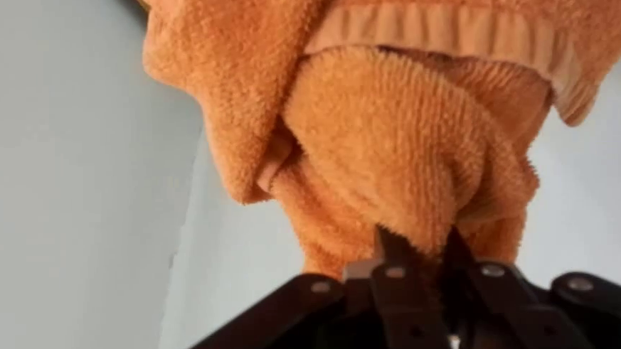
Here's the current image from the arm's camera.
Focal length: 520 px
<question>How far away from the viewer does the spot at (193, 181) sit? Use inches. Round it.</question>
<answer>42 in from the camera.</answer>
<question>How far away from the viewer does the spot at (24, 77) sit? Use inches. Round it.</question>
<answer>31 in from the camera.</answer>
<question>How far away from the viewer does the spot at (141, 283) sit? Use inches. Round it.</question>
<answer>37 in from the camera.</answer>
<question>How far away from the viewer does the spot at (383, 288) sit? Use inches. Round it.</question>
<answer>5 in from the camera.</answer>
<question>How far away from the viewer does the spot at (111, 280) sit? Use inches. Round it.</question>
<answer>35 in from the camera.</answer>
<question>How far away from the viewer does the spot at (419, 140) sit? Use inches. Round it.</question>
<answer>5 in from the camera.</answer>
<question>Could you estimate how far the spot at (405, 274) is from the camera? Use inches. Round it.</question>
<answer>5 in.</answer>
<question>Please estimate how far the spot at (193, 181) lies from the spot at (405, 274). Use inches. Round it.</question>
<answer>Looks like 39 in.</answer>
